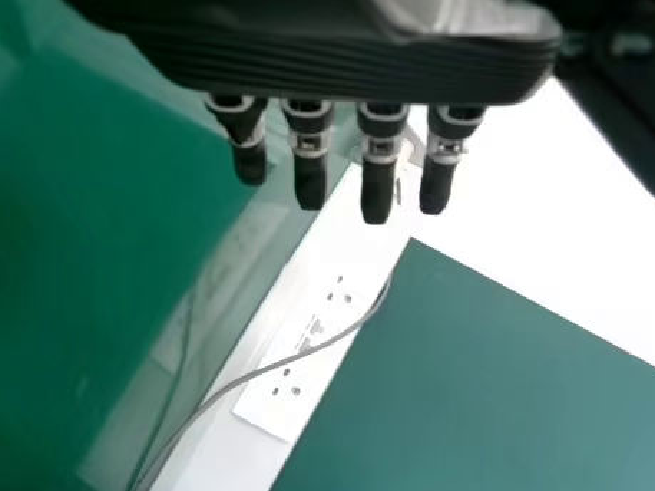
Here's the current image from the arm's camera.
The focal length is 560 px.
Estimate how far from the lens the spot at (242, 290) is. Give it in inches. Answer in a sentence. The photo places the spot at (242, 290) at a depth of 16.5 in.
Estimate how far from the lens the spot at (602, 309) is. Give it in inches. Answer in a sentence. The spot at (602, 309) lies at roughly 19.7 in from the camera.
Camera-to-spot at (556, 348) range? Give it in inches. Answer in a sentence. The z-distance from the camera to the spot at (556, 348) is 19.2 in.
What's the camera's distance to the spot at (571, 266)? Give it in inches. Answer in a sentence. In camera coordinates, the spot at (571, 266) has a depth of 20.2 in.
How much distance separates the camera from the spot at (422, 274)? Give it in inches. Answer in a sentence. Relative to the camera, the spot at (422, 274) sits at a depth of 19.8 in.
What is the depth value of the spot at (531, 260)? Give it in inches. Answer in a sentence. Looking through the camera, the spot at (531, 260) is about 20.2 in away.
